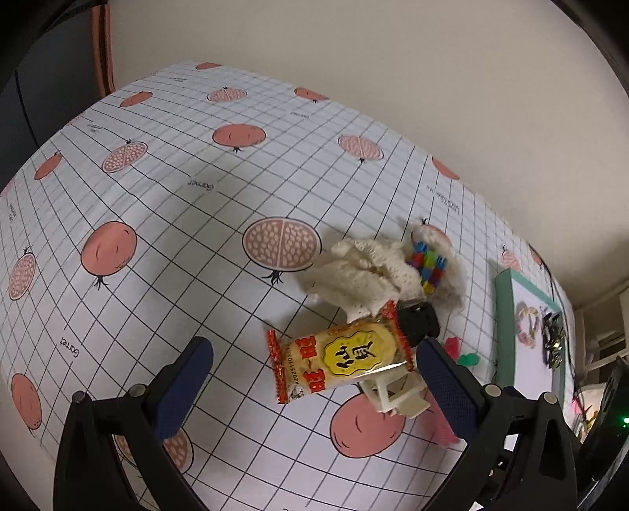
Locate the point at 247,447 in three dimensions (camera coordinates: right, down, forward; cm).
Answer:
(-4.8, 13.3, 13.9)

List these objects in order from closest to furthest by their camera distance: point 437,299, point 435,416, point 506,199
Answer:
point 435,416, point 437,299, point 506,199

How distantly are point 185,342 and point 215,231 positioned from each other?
104 mm

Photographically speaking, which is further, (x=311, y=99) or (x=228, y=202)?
(x=311, y=99)

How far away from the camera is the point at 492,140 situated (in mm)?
322

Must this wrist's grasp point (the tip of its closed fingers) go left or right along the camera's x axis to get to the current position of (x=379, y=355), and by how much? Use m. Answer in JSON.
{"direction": "right", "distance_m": 0.046}

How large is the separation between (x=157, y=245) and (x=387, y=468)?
289mm

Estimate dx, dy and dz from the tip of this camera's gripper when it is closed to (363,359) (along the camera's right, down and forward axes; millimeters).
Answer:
(34, 25, 21)

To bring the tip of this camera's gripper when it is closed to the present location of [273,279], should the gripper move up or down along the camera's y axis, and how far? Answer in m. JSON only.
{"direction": "up", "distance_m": 0.026}

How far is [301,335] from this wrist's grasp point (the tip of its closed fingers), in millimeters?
62

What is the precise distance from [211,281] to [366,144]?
11.99 inches

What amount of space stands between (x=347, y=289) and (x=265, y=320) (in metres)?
0.072

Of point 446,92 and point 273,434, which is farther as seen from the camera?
point 446,92

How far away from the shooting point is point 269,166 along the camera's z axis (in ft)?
0.863

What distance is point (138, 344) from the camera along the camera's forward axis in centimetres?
15.0

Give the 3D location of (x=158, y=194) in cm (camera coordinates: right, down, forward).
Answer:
(-16.6, -8.1, 21.2)

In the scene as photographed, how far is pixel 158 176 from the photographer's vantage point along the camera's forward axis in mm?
222

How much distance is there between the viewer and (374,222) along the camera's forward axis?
262mm

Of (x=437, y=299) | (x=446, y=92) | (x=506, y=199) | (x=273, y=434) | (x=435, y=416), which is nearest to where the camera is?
(x=273, y=434)

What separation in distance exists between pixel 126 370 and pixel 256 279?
0.139m

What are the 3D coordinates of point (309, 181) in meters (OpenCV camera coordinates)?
(-0.004, -0.102, 0.266)

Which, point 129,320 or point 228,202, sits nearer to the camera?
point 129,320

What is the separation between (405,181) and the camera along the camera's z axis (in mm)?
317

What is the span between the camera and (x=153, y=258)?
183mm

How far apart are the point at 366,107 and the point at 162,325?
48.9 centimetres

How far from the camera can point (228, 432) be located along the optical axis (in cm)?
14.1

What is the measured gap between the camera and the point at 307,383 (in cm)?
15.0
